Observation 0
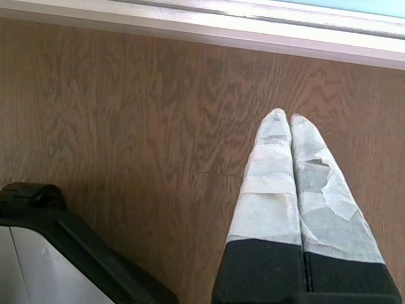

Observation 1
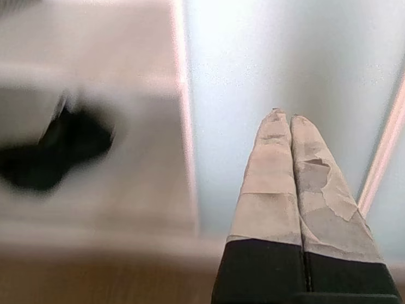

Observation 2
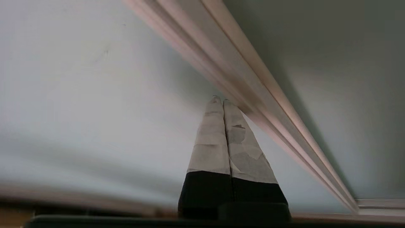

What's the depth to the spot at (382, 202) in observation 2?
21.9 inches.
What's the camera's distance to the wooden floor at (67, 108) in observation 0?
25.1 inches.
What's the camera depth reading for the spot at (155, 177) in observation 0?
24.6 inches.
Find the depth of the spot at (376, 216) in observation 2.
22.1 inches.
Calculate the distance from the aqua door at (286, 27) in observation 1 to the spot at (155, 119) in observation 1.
36.2 inches.
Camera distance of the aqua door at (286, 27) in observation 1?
22.9 inches.
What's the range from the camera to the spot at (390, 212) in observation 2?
21.8 inches.
